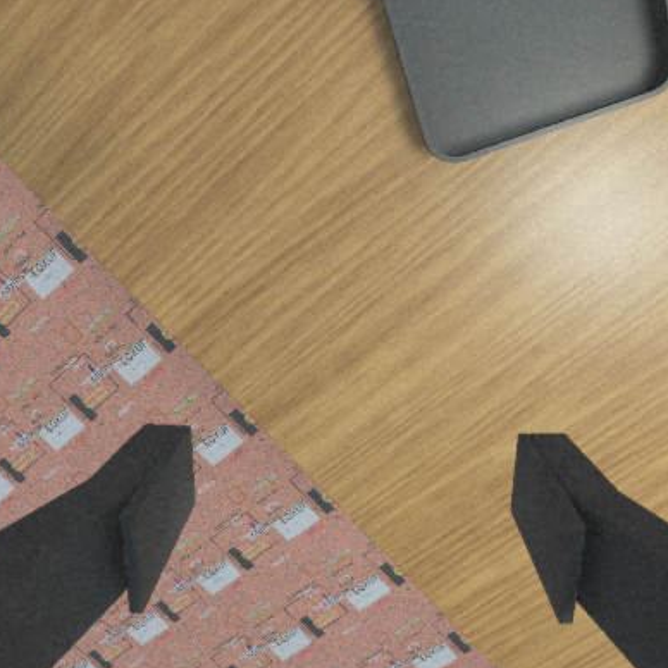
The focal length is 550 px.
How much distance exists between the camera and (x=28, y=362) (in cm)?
145.8

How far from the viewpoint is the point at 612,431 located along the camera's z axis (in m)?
0.46

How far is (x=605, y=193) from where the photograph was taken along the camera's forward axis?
1.306 ft

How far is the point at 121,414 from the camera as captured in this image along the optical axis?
1.48 metres

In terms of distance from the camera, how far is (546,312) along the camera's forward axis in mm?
432

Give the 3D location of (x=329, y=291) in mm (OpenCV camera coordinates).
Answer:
(-3, -35, 443)

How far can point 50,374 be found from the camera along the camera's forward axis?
1463mm

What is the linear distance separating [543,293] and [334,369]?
0.591ft

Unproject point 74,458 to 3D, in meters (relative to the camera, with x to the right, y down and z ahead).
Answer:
(-0.704, 0.338, 1.543)

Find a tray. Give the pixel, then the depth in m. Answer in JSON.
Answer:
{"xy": [532, 7], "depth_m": 0.360}

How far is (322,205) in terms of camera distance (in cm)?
42.1

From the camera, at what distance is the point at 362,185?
41.3cm

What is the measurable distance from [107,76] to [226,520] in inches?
53.81
